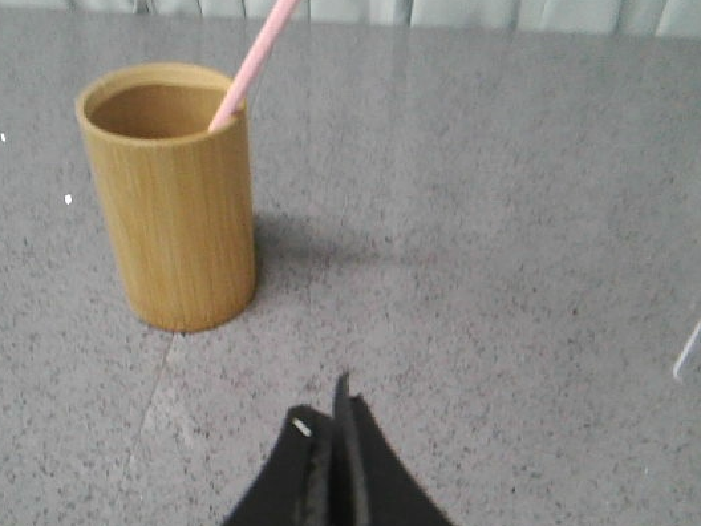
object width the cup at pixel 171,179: 3.1 in
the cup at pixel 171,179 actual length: 5.8 in
